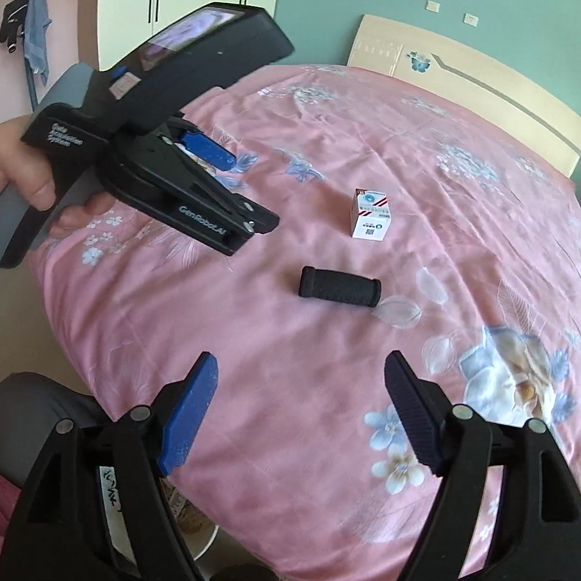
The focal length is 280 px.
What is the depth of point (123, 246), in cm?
30.4
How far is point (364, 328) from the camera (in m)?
0.281
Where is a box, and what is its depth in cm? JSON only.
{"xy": [370, 213], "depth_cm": 34.6}
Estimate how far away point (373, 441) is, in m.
0.205
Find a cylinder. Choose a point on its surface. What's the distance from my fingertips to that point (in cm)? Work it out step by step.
Where the fingertips would meet: at (301, 364), depth ≈ 12.9 cm
Cylinder: at (340, 288), depth ≈ 28.5 cm
Forward = object depth - fingertip depth = 28.5 - 12.9 = 15.6 cm
Right of the fingertips ≈ 4.0 cm
Down from the fingertips ≈ -3.4 cm
Straight-line distance = sqrt(forward^2 + right^2 + down^2) = sqrt(15.6^2 + 4.0^2 + (-3.4)^2) = 16.5 cm
